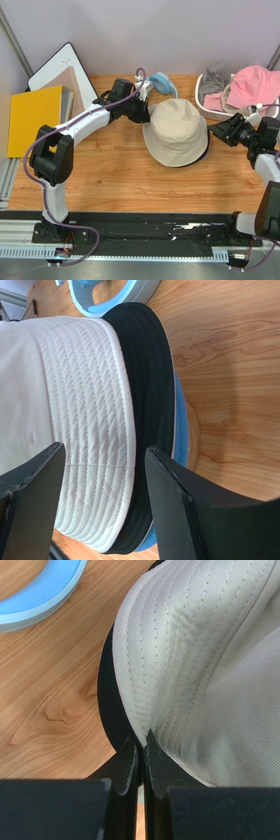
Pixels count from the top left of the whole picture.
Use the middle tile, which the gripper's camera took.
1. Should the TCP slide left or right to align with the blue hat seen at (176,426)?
Right.
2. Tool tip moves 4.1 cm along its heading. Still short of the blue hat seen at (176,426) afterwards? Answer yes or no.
No.
